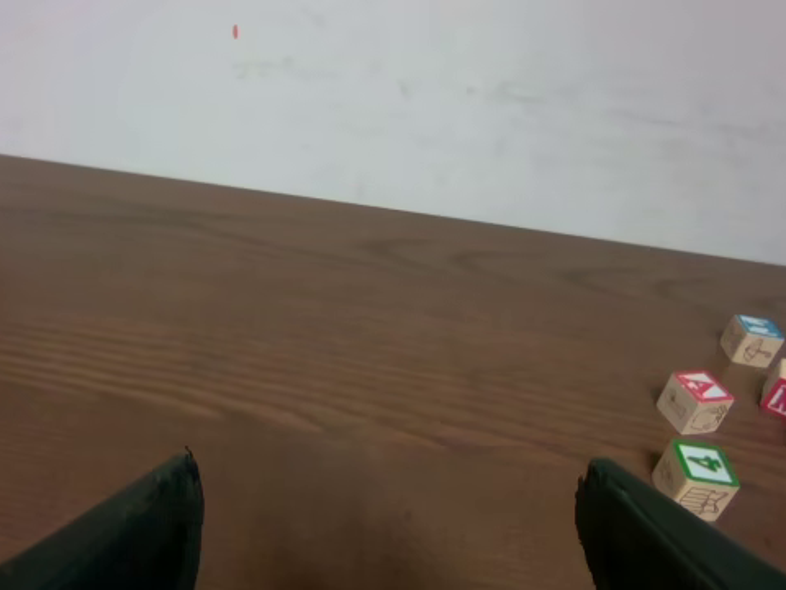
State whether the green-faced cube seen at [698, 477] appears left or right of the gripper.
right

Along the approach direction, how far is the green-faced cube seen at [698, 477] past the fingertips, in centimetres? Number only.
14.3

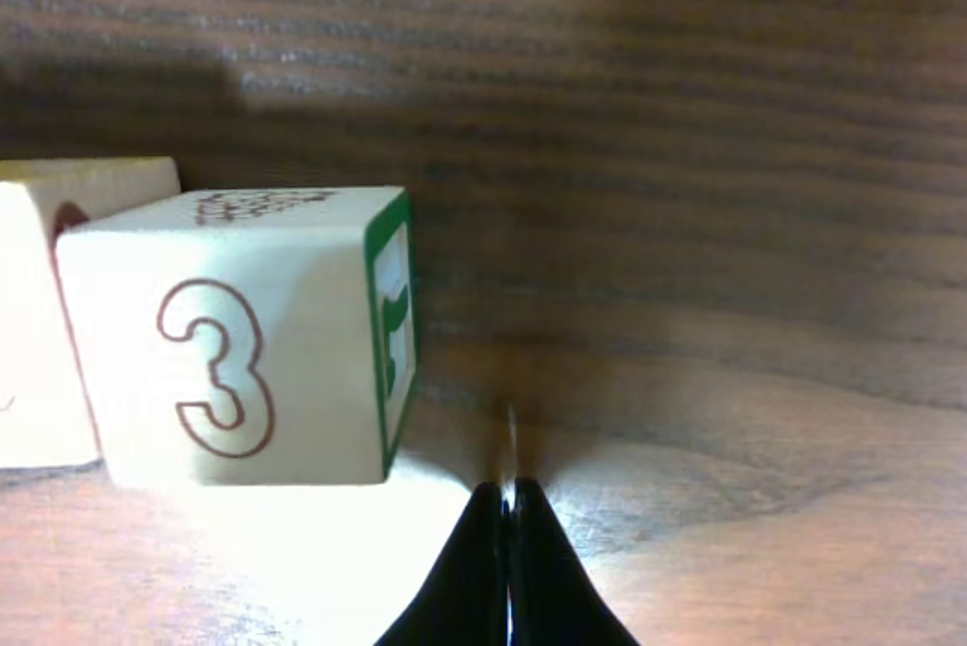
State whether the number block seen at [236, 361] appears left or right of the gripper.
left

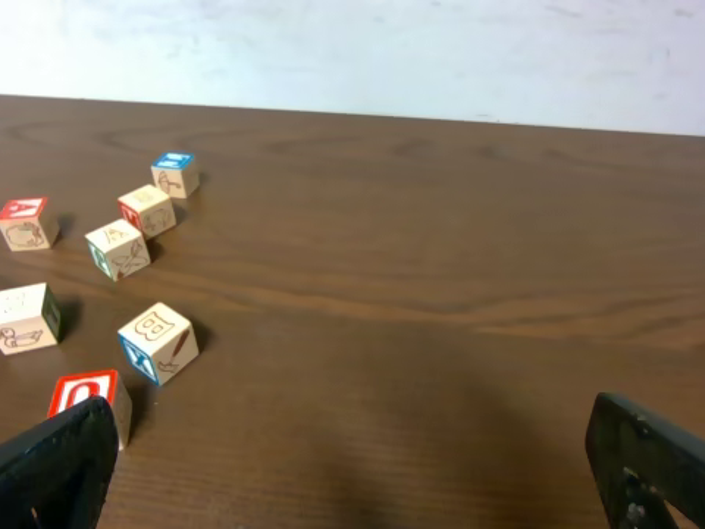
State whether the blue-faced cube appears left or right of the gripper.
left

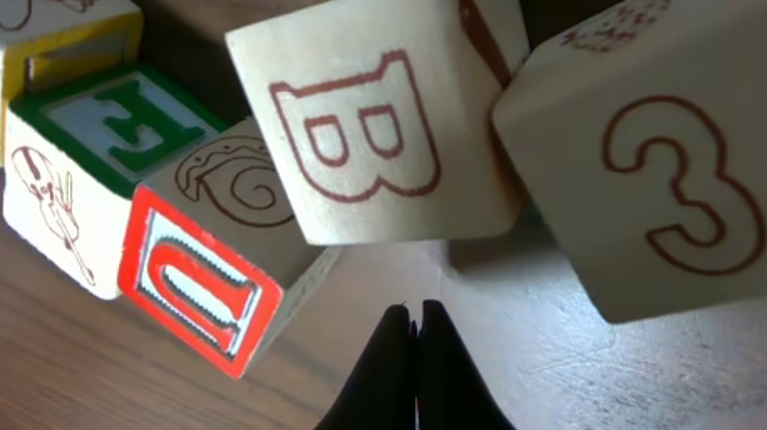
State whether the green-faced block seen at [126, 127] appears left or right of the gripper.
left

